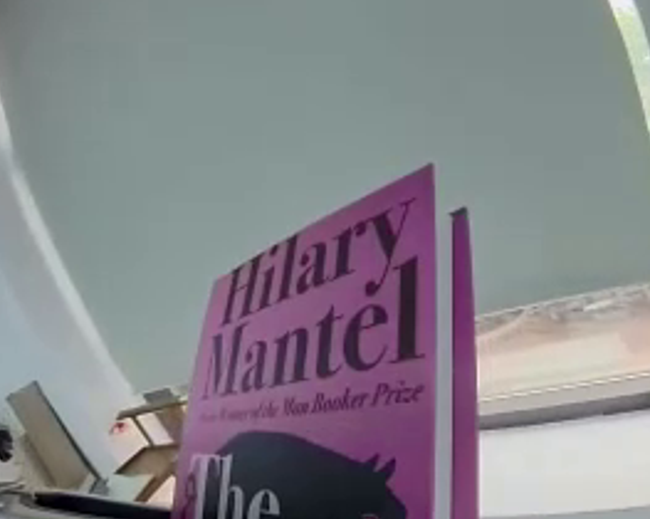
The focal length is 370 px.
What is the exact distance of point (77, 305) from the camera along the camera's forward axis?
1.309m

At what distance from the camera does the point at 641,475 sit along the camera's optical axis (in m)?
0.482

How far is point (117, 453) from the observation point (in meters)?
1.257

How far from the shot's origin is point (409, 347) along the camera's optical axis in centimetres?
11.4

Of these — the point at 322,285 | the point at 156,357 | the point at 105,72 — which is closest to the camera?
the point at 322,285

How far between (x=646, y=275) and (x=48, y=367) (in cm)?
182.3

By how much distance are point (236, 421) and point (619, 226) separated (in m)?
0.703

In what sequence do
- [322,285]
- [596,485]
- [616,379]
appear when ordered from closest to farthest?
[322,285] < [596,485] < [616,379]

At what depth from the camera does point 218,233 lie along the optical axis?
3.091 feet

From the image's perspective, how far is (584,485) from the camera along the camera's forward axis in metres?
0.536

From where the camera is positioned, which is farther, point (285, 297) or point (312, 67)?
point (312, 67)

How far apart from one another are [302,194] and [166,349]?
70.1 cm

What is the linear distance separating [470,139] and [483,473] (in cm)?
71.0

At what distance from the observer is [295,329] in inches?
5.74

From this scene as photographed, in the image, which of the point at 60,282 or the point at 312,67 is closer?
the point at 312,67

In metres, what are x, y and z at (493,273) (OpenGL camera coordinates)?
(0.320, -0.016, -0.679)

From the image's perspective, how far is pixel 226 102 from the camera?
2.776 feet

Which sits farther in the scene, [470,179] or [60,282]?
[60,282]

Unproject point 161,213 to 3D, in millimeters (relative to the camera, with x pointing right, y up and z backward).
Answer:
(-431, 132, -1003)

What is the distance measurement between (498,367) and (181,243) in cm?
91.5

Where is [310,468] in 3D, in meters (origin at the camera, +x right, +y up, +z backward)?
(-0.007, -0.070, -0.114)

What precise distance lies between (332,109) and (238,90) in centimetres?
22.9

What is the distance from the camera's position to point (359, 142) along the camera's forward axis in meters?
0.740
